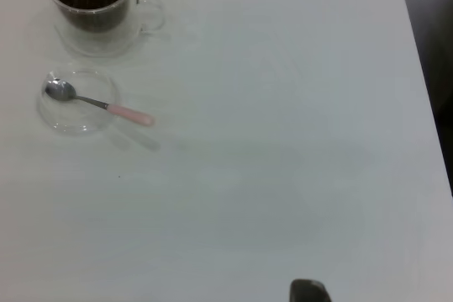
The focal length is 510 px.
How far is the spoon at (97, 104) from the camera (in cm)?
56.5
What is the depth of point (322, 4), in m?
0.640
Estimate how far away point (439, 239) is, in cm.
49.7
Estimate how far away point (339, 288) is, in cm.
47.1
